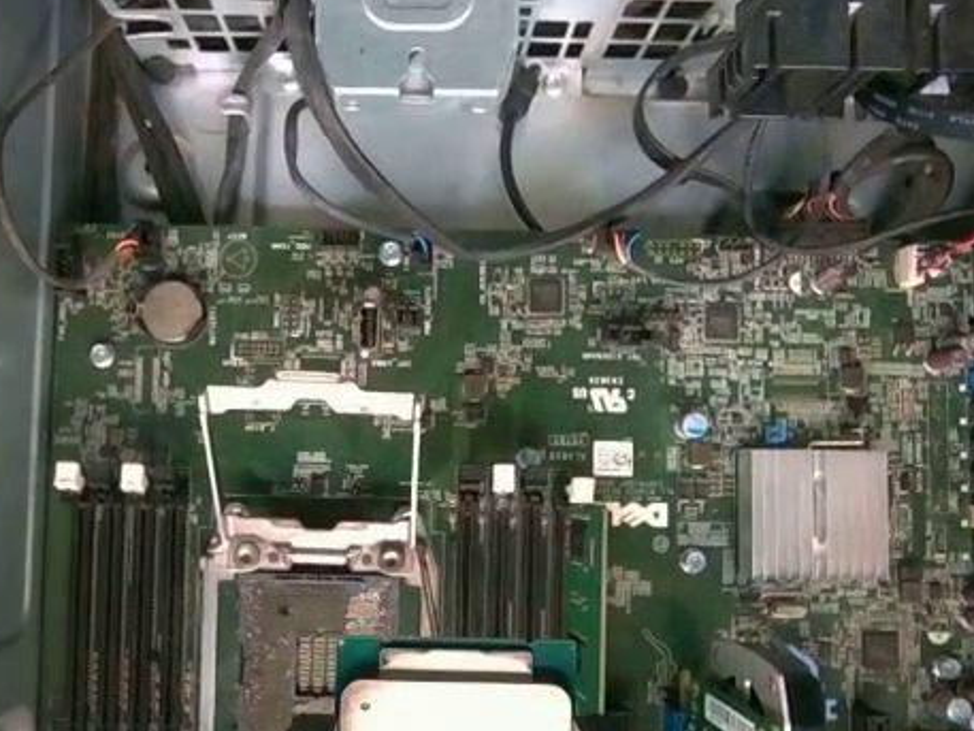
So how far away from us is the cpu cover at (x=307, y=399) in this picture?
0.277 m
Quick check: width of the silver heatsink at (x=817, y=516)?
0.047 m
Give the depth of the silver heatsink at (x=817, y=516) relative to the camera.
0.265 m
